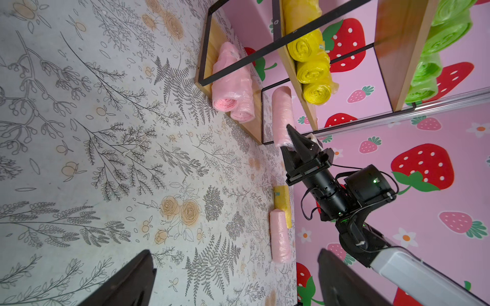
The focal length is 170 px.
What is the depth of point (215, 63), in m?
0.365
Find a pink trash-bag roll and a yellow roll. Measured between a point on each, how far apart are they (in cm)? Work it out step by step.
Pink trash-bag roll: pixel (230, 88), depth ≈ 33.6 cm
Yellow roll: pixel (312, 70), depth ≈ 29.7 cm
Offset in the image plane ≈ 14.5 cm
Depth offset = 33.6 - 29.7 = 3.9 cm
Total distance = √(offset in the image plane² + depth offset²) = √(14.5² + 3.9²) = 15.0 cm
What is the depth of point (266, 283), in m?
0.449
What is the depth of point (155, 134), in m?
0.247
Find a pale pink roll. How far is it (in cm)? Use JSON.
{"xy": [279, 238], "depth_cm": 50.0}
